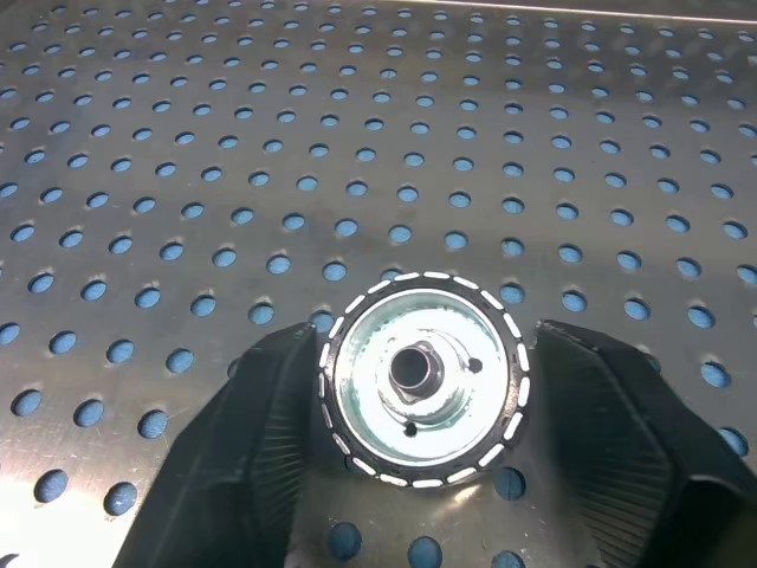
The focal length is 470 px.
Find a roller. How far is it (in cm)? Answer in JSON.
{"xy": [420, 376], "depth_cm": 9.1}
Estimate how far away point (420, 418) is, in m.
0.09
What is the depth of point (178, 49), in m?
0.19
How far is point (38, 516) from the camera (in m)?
0.10
